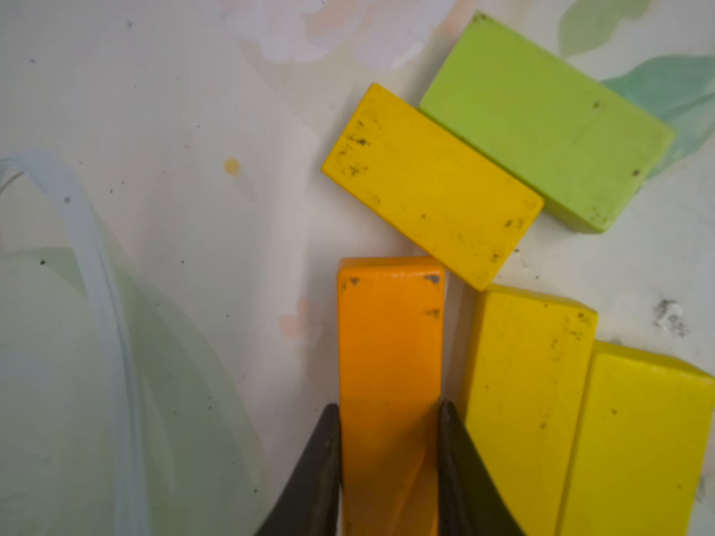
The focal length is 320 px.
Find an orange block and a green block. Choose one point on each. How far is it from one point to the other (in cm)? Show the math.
Orange block: at (391, 292), depth ≈ 8.7 cm
Green block: at (555, 128), depth ≈ 9.0 cm
Gap across the image ≈ 6.3 cm
Depth gap = 9.0 - 8.7 = 0.3 cm
Straight-line distance = sqrt(gap across the image^2 + depth gap^2) = sqrt(6.3^2 + 0.3^2) = 6.3 cm
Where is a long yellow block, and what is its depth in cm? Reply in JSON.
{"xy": [533, 333], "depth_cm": 9.2}
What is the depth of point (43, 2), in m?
0.134
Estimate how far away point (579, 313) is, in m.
0.090
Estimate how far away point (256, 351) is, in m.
0.124
